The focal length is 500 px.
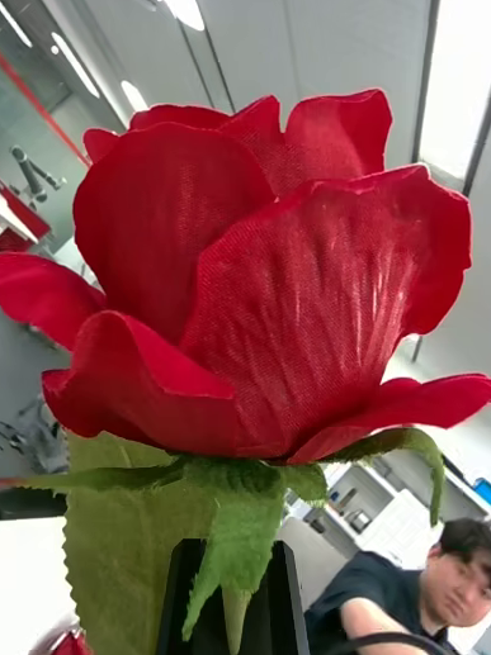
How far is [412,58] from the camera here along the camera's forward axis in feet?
8.11

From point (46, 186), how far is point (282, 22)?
4.07 m

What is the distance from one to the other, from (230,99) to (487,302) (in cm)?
266.3

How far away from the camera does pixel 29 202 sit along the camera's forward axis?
5976 millimetres

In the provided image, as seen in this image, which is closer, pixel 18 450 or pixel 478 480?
pixel 18 450

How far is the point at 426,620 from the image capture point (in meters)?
1.18

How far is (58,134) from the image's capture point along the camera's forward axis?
22.054 feet

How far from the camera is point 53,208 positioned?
22.839 ft

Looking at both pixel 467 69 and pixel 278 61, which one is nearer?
pixel 467 69

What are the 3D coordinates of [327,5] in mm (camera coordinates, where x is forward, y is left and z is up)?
(2591, -444, 1740)

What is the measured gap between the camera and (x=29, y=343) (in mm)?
4707

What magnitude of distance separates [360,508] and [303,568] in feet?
14.62

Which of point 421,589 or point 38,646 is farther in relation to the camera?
point 421,589

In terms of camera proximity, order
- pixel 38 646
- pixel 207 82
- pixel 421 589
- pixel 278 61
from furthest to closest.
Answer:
pixel 207 82, pixel 278 61, pixel 421 589, pixel 38 646

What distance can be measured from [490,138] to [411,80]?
0.51 m

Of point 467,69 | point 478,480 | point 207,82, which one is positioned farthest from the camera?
point 478,480

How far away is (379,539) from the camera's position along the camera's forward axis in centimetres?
288.9

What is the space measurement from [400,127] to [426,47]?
68.5 cm

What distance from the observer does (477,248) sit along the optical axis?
3351 mm

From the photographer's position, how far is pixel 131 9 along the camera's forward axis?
4172 millimetres

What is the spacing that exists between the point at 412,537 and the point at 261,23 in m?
3.24

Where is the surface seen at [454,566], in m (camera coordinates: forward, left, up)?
(1.138, -0.468, -0.537)

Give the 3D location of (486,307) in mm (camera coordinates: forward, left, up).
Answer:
(3853, -1859, 160)
